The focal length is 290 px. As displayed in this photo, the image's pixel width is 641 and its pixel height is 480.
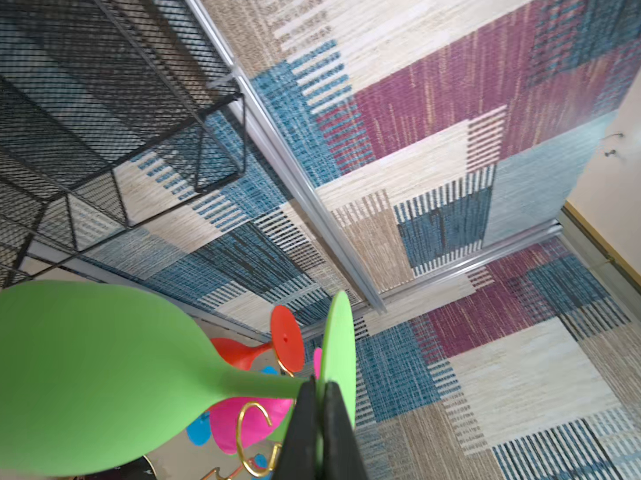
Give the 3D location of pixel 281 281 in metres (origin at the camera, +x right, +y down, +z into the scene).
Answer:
(-0.101, 0.098, 0.761)

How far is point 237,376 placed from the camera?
0.126m

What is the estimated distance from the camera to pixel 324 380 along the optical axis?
9.3 centimetres

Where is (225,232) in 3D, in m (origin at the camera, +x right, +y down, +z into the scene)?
(-0.182, -0.014, 0.566)

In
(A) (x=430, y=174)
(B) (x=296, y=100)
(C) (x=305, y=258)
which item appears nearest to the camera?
(B) (x=296, y=100)

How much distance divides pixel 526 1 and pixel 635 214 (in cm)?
244.2

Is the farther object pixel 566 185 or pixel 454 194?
pixel 566 185

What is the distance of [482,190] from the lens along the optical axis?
63.7 cm

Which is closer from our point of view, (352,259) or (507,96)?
(507,96)

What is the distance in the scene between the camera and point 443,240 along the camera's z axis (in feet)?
2.575

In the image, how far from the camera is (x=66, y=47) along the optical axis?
28.4cm

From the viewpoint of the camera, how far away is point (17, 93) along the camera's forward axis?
0.287 m

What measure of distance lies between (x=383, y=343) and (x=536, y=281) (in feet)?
1.542

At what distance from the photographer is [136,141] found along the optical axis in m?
0.342

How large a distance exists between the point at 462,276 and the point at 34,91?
39.27 inches

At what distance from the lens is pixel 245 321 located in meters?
0.871

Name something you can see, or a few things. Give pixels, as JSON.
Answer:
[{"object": "green glass", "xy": [54, 376]}]

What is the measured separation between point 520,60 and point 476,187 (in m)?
0.260
